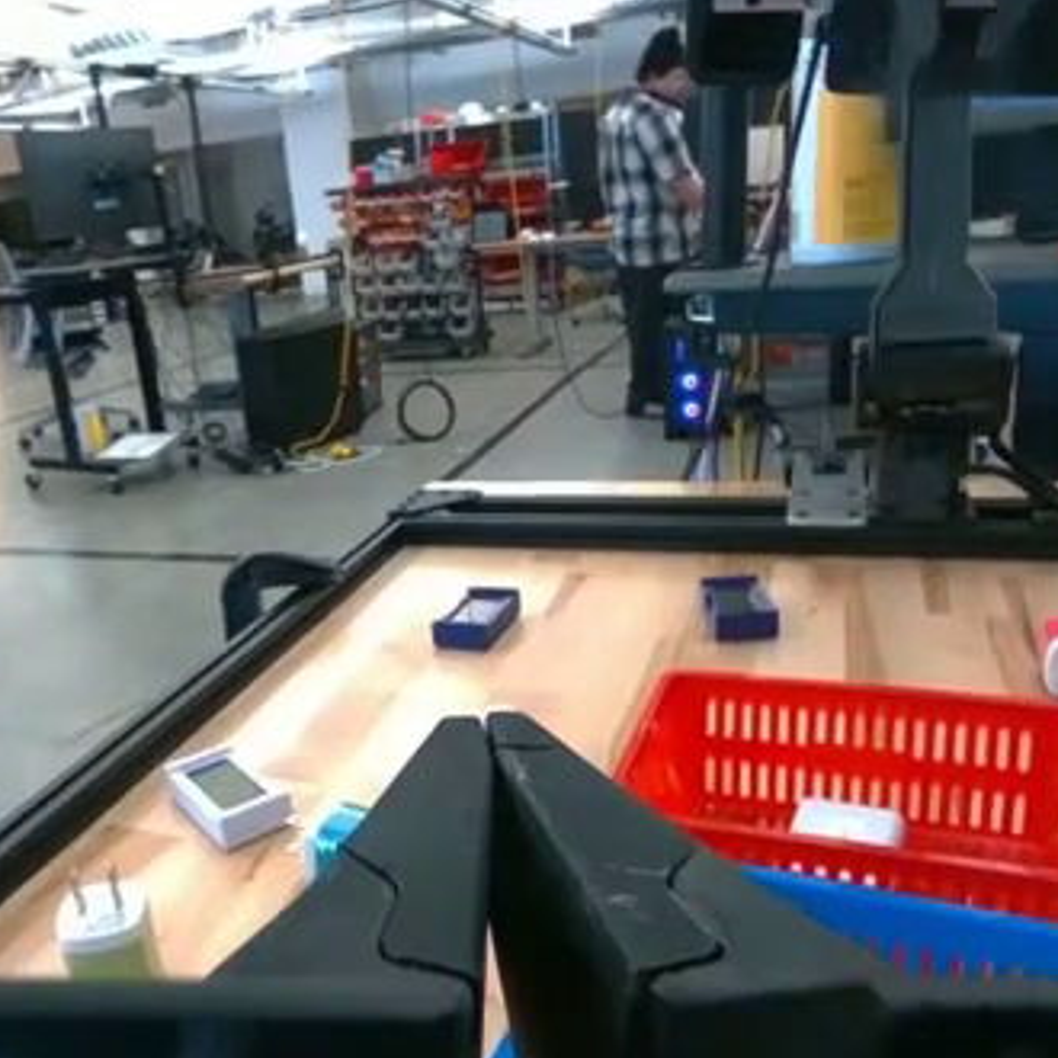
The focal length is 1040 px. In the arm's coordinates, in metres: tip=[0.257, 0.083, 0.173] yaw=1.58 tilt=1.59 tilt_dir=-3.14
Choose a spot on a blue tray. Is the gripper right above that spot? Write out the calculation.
Blue tray: pixel (976, 944)
Spot straight below the gripper: below the image
Gap right in the image ≈ 0.129 m
Gap up in the image ≈ 0.130 m
Image right, in the arm's axes = (cos(yaw), sin(yaw)) = (cos(1.58), sin(1.58)) = (-0.009, 1.000)
Image up, in the arm's axes = (-sin(yaw), cos(yaw)) = (-1.000, -0.009)
Move = gap right × image right + gap up × image up = 0.129 × (-0.009, 1.000) + 0.130 × (-1.000, -0.009) = (-0.131, 0.128) m
Goal = tip + move = (0.257, 0.083) + (-0.131, 0.128) = (0.126, 0.211) m
Distance to move = √((-0.131)² + 0.128²) = 0.183 m
Lined up (within 0.02 m)? 0.183 ≥ 0.02, so no
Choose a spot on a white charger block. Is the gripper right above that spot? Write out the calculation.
White charger block: pixel (229, 803)
Spot straight below the gripper: below the image
Gap right in the image ≈ -0.104 m
Gap up in the image ≈ 0.300 m
Image right, in the arm's axes = (cos(yaw), sin(yaw)) = (cos(1.58), sin(1.58)) = (-0.009, 1.000)
Image up, in the arm's axes = (-sin(yaw), cos(yaw)) = (-1.000, -0.009)
Move = gap right × image right + gap up × image up = -0.104 × (-0.009, 1.000) + 0.300 × (-1.000, -0.009) = (-0.299, -0.107) m
Goal = tip + move = (0.257, 0.083) + (-0.299, -0.107) = (-0.042, -0.024) m
Distance to move = √((-0.299)² + (-0.107)²) = 0.318 m
Lined up (within 0.02 m)? 0.318 ≥ 0.02, so no
